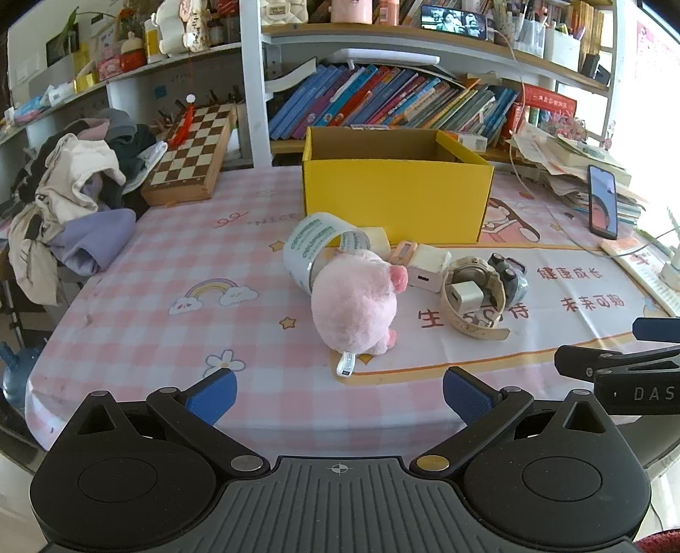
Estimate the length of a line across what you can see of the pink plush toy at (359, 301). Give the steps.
Real span ≈ 6.7 cm
Opposite edges: (312, 292), (396, 309)
Span in pixels = sqrt((396 - 312)^2 + (309 - 292)^2) = 86 px
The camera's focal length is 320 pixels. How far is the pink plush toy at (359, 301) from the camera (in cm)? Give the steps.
Distance from the camera = focal length * real span / span in pixels = 320 * 6.7 / 86 = 24.9 cm
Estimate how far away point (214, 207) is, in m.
0.51
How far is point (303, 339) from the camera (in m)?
0.29
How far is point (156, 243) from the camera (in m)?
0.43
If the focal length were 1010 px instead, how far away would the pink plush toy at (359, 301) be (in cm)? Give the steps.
Distance from the camera = focal length * real span / span in pixels = 1010 * 6.7 / 86 = 78.7 cm
